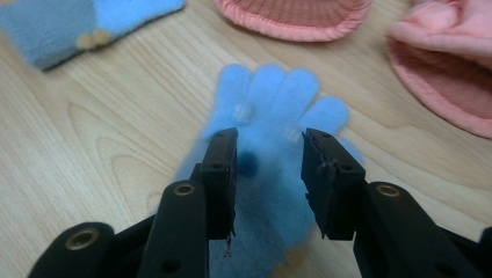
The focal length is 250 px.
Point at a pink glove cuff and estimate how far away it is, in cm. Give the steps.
Position in the image: (306, 20)
Endpoints: (232, 20), (361, 20)
Apparent size = 361 - 232 = 129 px
True size ≈ 7.7 cm
Depth = focal length · true size / apparent size = 250 · 7.7 / 129 = 14.9 cm
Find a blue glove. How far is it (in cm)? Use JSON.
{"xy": [263, 100], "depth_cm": 14.5}
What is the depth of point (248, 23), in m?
0.159
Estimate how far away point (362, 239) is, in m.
0.067
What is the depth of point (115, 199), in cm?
12.5
